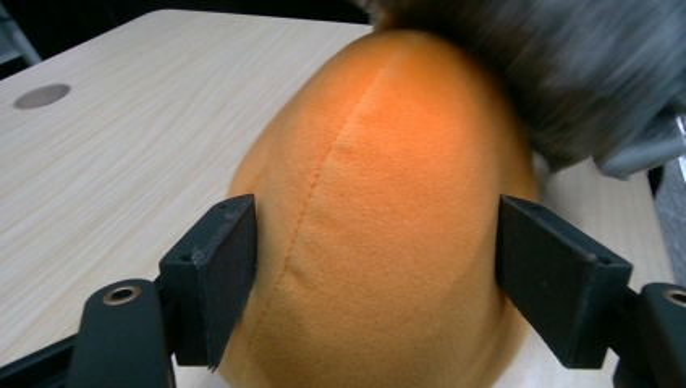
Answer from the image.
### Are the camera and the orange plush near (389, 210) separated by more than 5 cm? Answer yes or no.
yes

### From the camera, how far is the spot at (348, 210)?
7.9 cm

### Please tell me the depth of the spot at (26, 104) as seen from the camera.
33.9 cm

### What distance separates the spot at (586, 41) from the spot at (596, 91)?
1.7 cm

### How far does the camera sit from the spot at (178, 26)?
46.4 cm

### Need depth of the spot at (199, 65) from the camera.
37.4 cm

